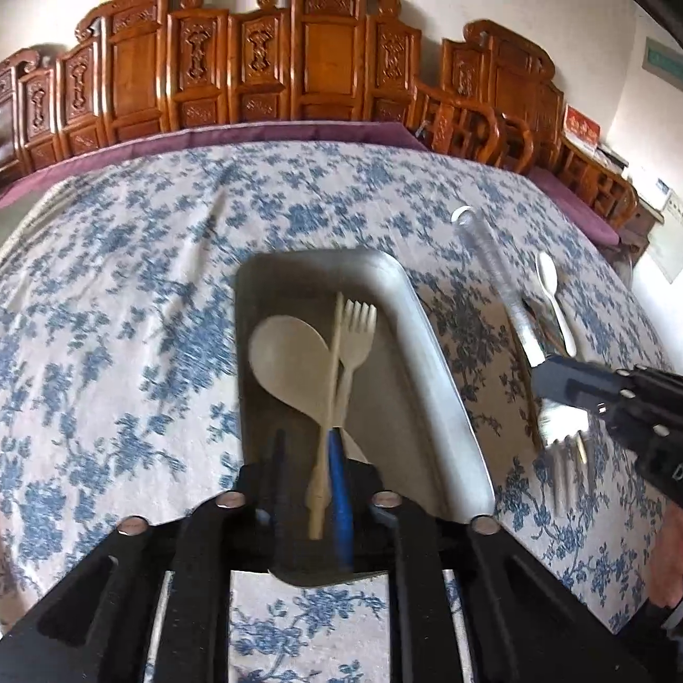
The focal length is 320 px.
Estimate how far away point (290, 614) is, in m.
0.141
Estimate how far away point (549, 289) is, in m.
0.314
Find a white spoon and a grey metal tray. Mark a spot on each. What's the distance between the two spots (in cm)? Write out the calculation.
White spoon: at (287, 354), depth ≈ 20.3 cm
Grey metal tray: at (407, 416), depth ≈ 21.4 cm
Offset across the image ≈ 9.2 cm
Depth offset = 21.4 − 20.3 = 1.1 cm
Distance = √(offset across the image² + depth offset²) = √(9.2² + 1.1²) = 9.3 cm
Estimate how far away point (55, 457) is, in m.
0.177
